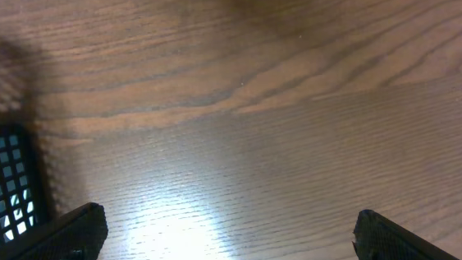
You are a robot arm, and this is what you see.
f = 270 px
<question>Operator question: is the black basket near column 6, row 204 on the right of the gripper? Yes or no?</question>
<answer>no</answer>
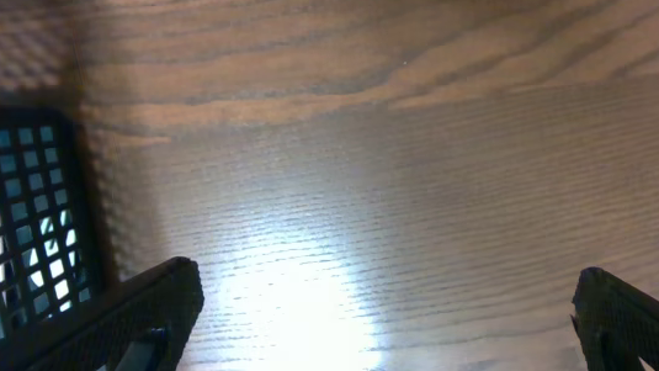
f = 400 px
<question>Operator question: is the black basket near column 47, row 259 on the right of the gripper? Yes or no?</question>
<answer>no</answer>
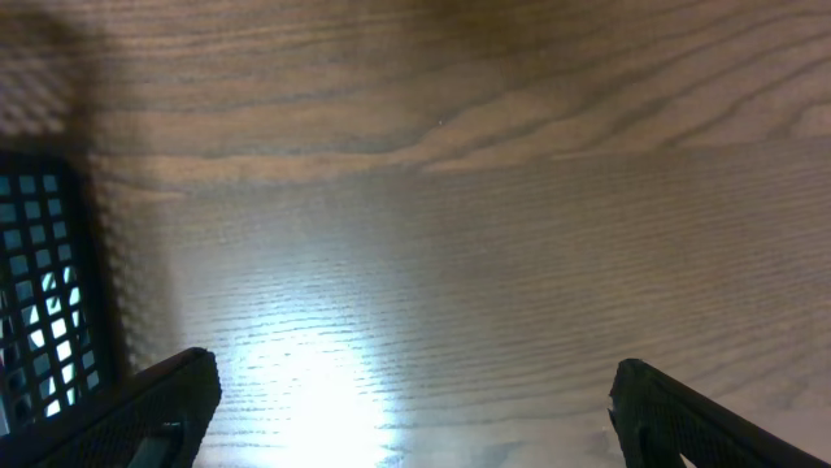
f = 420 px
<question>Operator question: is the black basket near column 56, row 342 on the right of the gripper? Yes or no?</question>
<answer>no</answer>
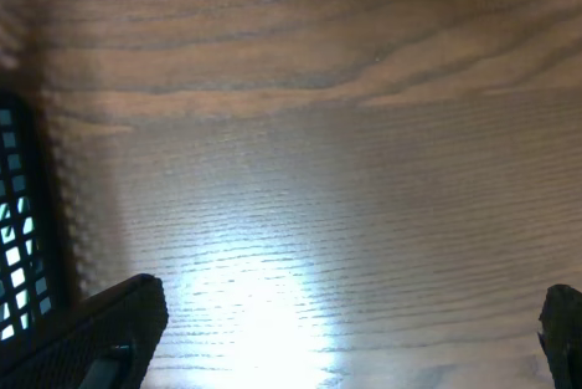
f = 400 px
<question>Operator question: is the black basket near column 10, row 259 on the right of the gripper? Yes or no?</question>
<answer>no</answer>
